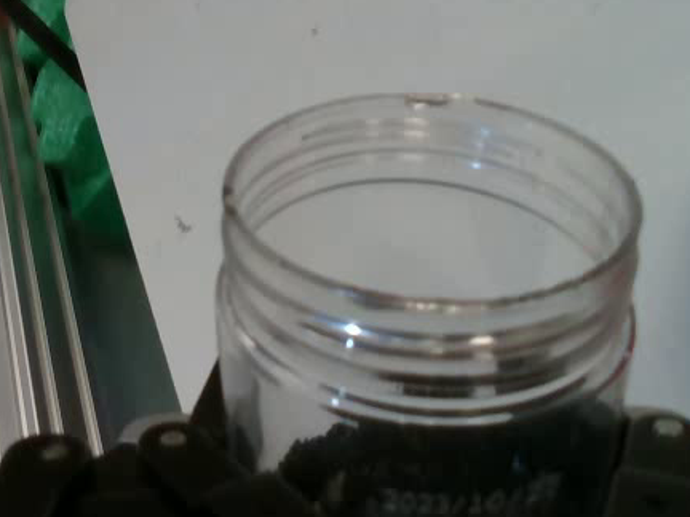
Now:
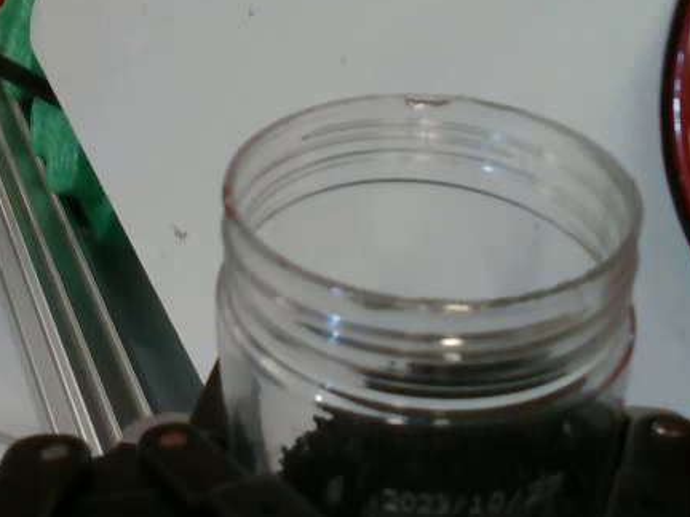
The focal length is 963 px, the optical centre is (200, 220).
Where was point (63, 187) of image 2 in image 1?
[52, 158]
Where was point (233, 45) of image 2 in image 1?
[288, 57]
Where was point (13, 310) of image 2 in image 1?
out of view
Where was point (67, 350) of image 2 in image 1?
[24, 316]
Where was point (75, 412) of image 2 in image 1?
[18, 379]
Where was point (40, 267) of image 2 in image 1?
[14, 229]
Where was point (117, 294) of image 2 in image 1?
[80, 276]
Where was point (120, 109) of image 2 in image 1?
[148, 92]
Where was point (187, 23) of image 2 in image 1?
[243, 25]
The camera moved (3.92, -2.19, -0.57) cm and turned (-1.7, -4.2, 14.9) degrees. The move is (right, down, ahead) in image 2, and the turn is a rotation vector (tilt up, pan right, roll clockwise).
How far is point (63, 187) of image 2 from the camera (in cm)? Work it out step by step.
In image 1: (52, 158)
Lens distortion: small
With the camera's turn undone = (52, 158) rotated by (1.7, 4.2, -14.9) degrees = (108, 161)
Disparity in x = 108 - 63 = 45 px
Pixels from centre = 108 - 200 = -92 px
Depth = (focal length * move right - pixels from centre * move ahead) / disparity = (963 * 3.92 - (-92) * (-0.57)) / 45 = (3774.96 - 52.44) / 45 = 3722.52 / 45 = 82.7 cm
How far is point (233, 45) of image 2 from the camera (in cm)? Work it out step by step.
In image 1: (288, 57)
Lens distortion: small
With the camera's turn undone = (288, 57) rotated by (1.7, 4.2, -14.9) degrees = (310, 0)
Disparity in x = 310 - 233 = 77 px
Pixels from centre = 310 - 200 = 110 px
Depth = (focal length * move right - pixels from centre * move ahead) / disparity = (963 * 3.92 - 110 * (-0.57)) / 77 = (3774.96 - (-62.7)) / 77 = 3837.66 / 77 = 49.8 cm
